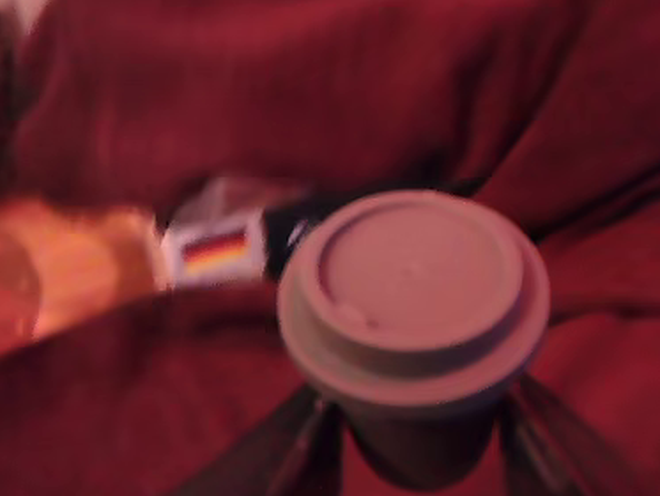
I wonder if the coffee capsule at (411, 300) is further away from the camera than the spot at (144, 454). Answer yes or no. No
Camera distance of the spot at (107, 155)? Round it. 30 cm
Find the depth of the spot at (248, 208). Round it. 32 cm
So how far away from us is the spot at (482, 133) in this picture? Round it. 33 cm
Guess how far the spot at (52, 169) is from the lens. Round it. 32 cm
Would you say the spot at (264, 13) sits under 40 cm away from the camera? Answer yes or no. Yes
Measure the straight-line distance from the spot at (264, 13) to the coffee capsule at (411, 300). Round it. 23 cm
